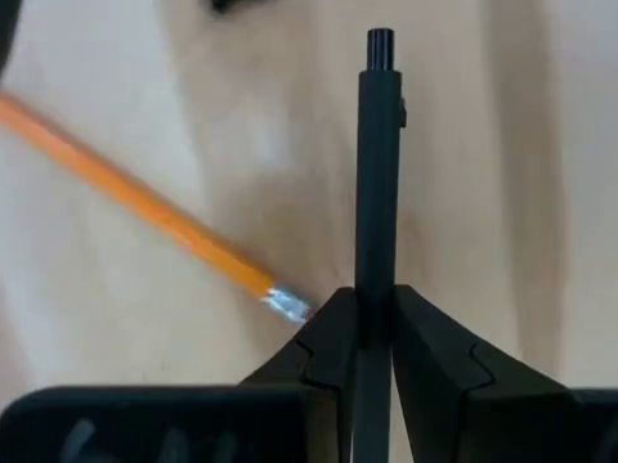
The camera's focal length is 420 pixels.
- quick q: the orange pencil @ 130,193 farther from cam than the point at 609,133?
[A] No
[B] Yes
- B
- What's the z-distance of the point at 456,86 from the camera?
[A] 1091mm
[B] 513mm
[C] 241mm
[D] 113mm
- D
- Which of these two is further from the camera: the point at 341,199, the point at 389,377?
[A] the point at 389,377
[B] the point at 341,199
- B
